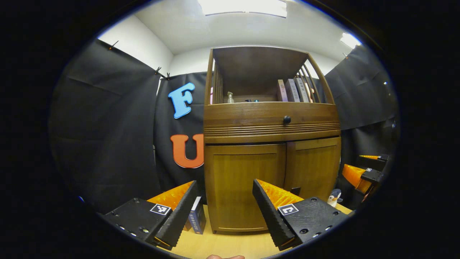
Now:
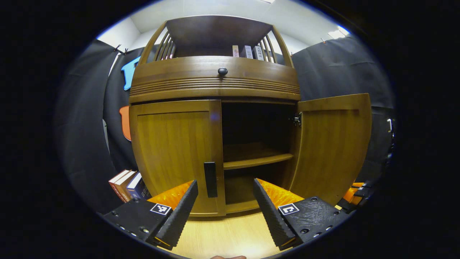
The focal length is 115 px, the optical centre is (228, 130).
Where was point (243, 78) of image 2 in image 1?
[300, 123]
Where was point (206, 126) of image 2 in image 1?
[274, 164]
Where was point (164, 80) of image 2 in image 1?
[237, 125]
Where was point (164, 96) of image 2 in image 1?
[240, 140]
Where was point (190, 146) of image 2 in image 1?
hidden
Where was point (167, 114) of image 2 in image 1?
[243, 156]
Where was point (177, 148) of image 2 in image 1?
[248, 182]
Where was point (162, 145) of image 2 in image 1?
[235, 179]
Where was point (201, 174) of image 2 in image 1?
hidden
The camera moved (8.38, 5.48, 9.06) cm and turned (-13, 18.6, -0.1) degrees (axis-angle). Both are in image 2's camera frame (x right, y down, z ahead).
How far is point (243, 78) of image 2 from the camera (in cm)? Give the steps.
In image 1: (300, 123)
Lens distortion: too large to triangulate
Depth ~ 28.2 cm
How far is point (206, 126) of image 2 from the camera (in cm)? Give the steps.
In image 1: (274, 164)
Lens distortion: too large to triangulate
Depth ~ 28.5 cm
